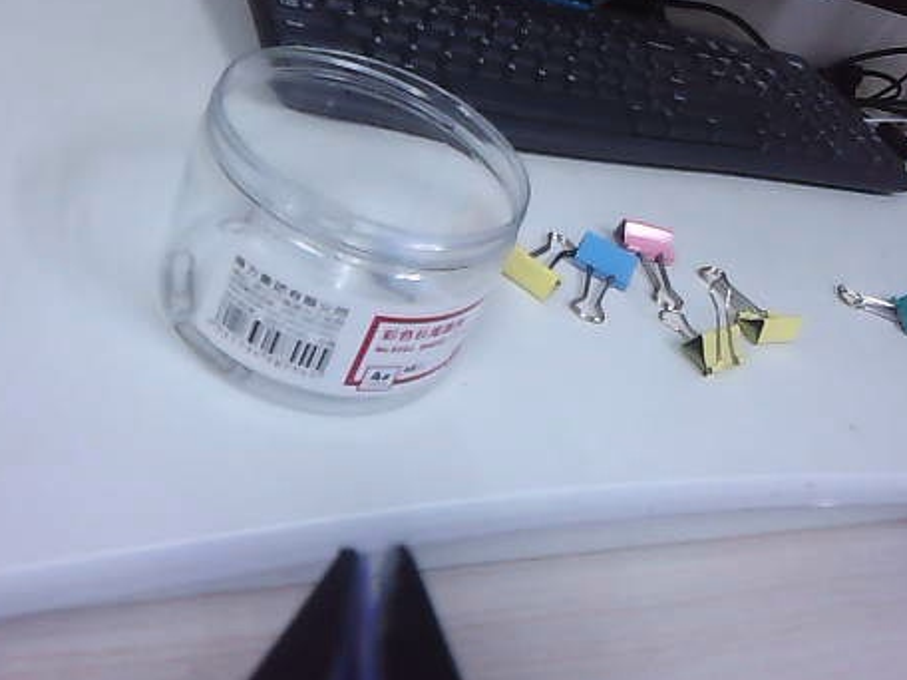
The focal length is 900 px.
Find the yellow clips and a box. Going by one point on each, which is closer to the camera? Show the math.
Yellow clips: pixel (717, 344), depth ≈ 36.2 cm
Box: pixel (341, 231), depth ≈ 22.4 cm
Compare the depths: 22.4 < 36.2
Closer: box
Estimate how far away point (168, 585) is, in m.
0.21
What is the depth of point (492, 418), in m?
0.29
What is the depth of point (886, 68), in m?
0.86
